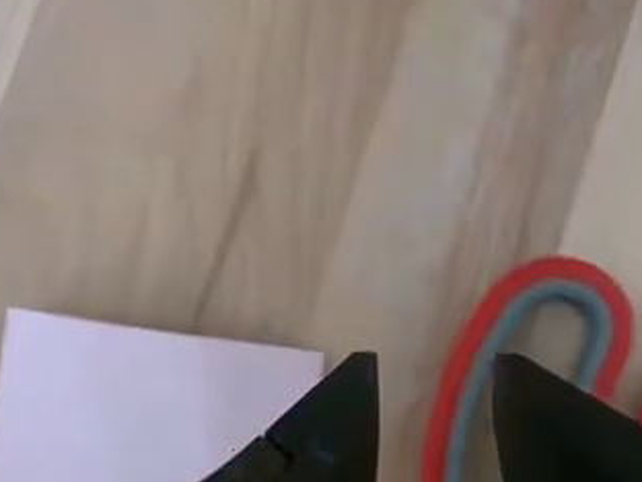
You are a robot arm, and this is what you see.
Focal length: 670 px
Q1. For this image, determine the depth of the point at <445, 120>.
A1. 5.9 inches

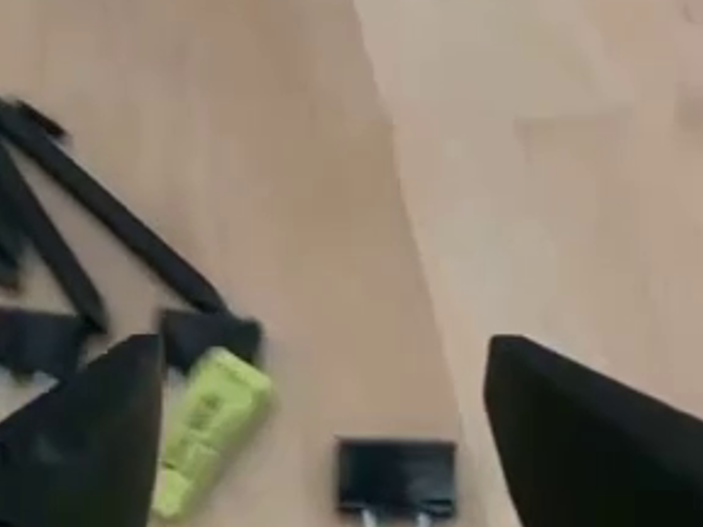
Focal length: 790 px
Q2. For this image, determine the depth of the point at <284, 101>.
A2. 11.8 inches

